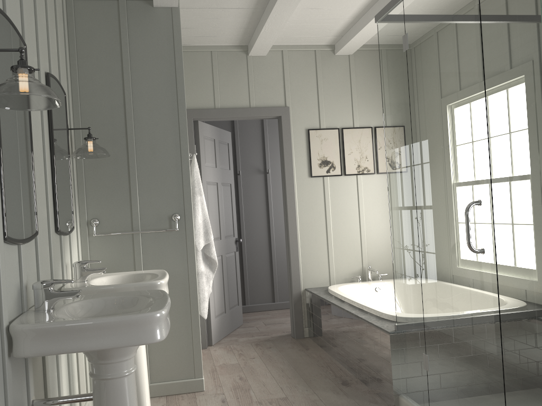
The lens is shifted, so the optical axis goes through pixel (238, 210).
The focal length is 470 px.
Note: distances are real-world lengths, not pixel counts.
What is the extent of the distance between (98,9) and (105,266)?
1754 mm

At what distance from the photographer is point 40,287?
5.95 feet

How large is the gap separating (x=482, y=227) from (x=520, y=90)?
1.89 ft

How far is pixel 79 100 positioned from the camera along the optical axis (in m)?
3.15

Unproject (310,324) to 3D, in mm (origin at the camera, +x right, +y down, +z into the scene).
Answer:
(670, 1062, 4353)

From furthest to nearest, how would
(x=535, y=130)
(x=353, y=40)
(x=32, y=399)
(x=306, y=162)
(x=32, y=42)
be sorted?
(x=306, y=162) > (x=353, y=40) > (x=32, y=42) > (x=32, y=399) > (x=535, y=130)

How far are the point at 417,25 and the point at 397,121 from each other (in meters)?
0.51

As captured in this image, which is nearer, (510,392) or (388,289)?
(510,392)

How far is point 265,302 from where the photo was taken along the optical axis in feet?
18.8

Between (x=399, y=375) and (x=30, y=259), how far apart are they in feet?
7.07

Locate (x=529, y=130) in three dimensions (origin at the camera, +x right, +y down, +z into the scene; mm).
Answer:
(1058, -290, 1702)

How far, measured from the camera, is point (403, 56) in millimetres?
2527

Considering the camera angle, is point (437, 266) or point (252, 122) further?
point (252, 122)

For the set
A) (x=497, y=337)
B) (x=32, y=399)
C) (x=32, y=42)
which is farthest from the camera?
(x=32, y=42)

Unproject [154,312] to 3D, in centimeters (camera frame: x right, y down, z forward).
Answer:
(-30, 36, 166)

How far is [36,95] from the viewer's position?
1621mm

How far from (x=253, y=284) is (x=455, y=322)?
3606 millimetres

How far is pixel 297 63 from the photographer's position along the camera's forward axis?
4.46m

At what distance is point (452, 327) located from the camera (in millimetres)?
2238

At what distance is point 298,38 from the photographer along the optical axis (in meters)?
4.29

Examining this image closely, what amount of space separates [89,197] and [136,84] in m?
0.84

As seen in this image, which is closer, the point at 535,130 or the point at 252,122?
the point at 535,130

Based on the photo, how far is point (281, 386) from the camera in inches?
128
